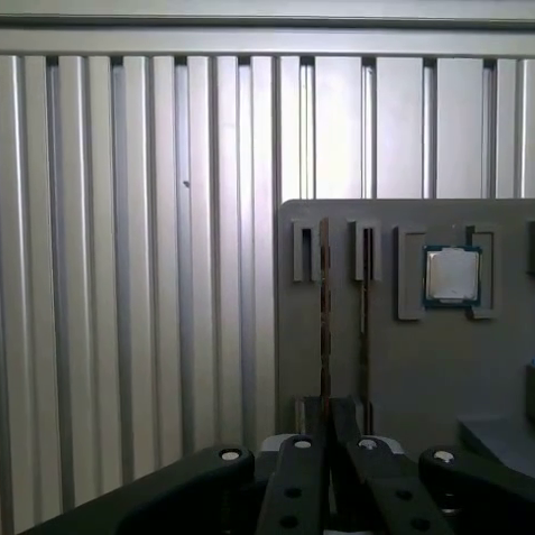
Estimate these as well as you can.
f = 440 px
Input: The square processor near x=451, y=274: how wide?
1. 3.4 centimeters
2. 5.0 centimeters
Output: 1
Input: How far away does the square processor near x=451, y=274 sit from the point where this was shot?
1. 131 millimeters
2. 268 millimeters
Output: 2
